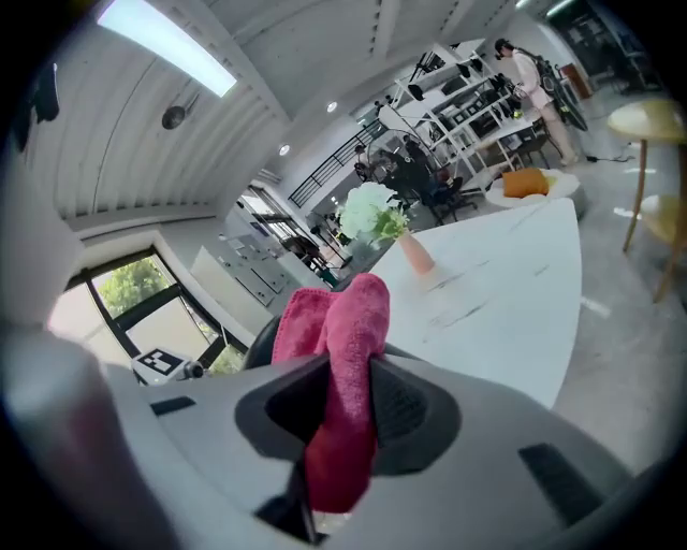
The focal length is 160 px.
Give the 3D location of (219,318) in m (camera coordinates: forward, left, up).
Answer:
(1.527, 1.504, -0.542)

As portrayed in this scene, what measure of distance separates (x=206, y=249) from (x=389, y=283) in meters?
1.74

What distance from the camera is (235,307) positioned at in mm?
1477

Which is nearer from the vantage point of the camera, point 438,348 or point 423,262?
point 438,348

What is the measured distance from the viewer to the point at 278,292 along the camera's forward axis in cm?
179.2

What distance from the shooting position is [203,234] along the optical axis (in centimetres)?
182.5

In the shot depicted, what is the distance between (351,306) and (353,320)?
0.01 m

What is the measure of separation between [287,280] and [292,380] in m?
2.17

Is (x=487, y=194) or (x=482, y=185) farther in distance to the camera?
(x=482, y=185)

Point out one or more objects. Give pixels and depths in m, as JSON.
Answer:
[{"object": "cloth", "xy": [347, 353], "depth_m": 0.089}]

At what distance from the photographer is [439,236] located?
51.4cm

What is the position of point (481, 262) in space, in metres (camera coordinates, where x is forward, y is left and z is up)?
(0.295, -0.287, 0.020)

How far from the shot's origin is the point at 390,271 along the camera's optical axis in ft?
1.99

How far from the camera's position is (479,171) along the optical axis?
178.6cm

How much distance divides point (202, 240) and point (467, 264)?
108.55 inches

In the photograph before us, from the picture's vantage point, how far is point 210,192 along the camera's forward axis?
6.505 ft

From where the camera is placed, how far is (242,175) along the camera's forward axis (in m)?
2.09
